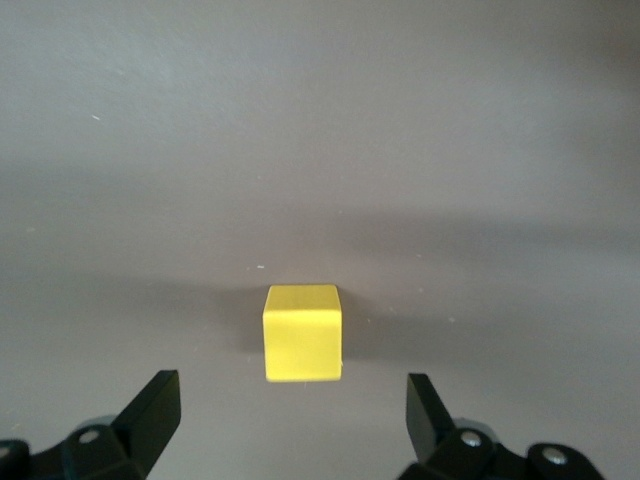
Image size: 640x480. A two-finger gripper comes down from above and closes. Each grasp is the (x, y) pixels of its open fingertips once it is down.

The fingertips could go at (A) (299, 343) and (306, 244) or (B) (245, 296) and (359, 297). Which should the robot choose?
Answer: B

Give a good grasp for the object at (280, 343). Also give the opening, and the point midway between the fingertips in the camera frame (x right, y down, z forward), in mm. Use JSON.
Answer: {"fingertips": [[255, 326], [352, 326]], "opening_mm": 69, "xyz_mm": [-13, 61, 276]}

